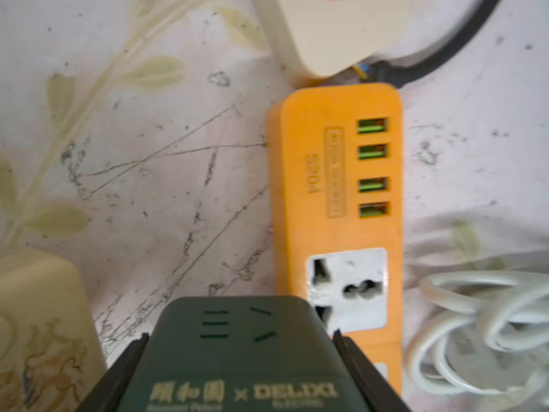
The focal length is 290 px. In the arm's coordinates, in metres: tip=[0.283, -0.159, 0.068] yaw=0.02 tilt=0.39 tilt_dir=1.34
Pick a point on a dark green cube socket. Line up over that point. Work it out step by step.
Dark green cube socket: at (235, 391)
Spot straight below the gripper: (230, 286)
Offset right in the image ≈ -0.004 m
Offset up in the image ≈ 0.014 m, ignoring height (the point only appears below the landing spot because of the viewpoint)
Image right, in the arm's axes = (cos(yaw), sin(yaw)) = (cos(0.02), sin(0.02)) = (1.000, 0.020)
Image up, in the arm's axes = (-sin(yaw), cos(yaw)) = (-0.020, 1.000)
Move = offset right × image right + offset up × image up = -0.004 × (1.000, 0.020) + 0.014 × (-0.020, 1.000) = (-0.004, 0.014) m
Target = tip + move = (0.283, -0.159) + (-0.004, 0.014) = (0.279, -0.145) m
Distance to move = √((-0.004)² + 0.014²) = 0.015 m
Lined up before moving (within 0.02 m)? 0.015 < 0.02, so yes
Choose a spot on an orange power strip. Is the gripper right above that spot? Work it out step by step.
Orange power strip: at (333, 191)
Spot straight below the gripper: (230, 286)
Offset right in the image ≈ 0.040 m
Offset up in the image ≈ 0.048 m
Image right, in the arm's axes = (cos(yaw), sin(yaw)) = (cos(0.02), sin(0.02)) = (1.000, 0.020)
Image up, in the arm's axes = (-sin(yaw), cos(yaw)) = (-0.020, 1.000)
Move = offset right × image right + offset up × image up = 0.040 × (1.000, 0.020) + 0.048 × (-0.020, 1.000) = (0.039, 0.049) m
Target = tip + move = (0.283, -0.159) + (0.039, 0.049) = (0.322, -0.110) m
Distance to move = √(0.039² + 0.049²) = 0.063 m
Lined up (within 0.02 m)? 0.063 ≥ 0.02, so no
